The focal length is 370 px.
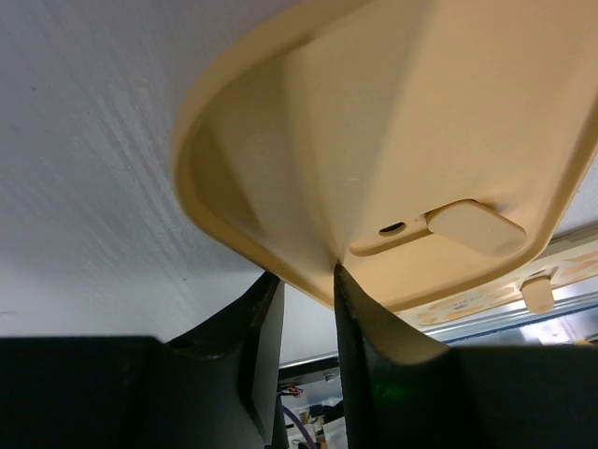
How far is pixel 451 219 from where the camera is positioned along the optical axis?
124mm

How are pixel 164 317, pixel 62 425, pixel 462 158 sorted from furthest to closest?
pixel 164 317 > pixel 462 158 > pixel 62 425

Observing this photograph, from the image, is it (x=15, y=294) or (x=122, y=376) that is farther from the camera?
(x=15, y=294)

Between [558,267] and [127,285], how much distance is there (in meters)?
0.231

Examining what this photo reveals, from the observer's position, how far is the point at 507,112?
8.6 centimetres

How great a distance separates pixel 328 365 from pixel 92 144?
0.347m

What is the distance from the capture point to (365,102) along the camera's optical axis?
75 millimetres

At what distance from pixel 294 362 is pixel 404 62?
325mm

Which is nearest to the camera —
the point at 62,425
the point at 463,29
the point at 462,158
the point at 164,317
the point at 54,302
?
the point at 62,425

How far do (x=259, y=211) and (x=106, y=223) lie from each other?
0.040m

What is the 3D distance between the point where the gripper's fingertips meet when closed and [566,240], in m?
0.145

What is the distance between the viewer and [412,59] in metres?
0.068

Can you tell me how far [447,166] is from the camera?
0.101 meters

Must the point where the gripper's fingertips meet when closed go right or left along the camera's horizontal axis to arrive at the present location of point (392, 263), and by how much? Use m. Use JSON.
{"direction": "right", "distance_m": 0.036}

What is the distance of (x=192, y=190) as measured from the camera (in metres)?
0.088

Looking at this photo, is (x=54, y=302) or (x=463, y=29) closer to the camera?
(x=463, y=29)

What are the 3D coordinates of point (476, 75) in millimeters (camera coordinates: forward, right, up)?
(75, 36, 31)

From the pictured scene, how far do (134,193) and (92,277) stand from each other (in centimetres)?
4.8

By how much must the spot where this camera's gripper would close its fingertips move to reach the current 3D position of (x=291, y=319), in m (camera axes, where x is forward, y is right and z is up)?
(0.064, -0.008, -0.036)

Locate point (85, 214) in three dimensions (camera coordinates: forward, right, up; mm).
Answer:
(90, -54, 3)

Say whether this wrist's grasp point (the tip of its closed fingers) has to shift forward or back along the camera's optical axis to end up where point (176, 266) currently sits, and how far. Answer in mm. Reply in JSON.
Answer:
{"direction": "back", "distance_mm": 26}

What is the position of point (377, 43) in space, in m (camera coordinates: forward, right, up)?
(0.063, 0.013, 0.032)

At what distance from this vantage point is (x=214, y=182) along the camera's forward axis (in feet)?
0.288

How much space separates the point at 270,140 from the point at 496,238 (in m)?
0.107

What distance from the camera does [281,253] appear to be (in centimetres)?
12.6

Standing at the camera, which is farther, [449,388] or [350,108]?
[350,108]

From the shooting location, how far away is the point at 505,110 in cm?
8.6
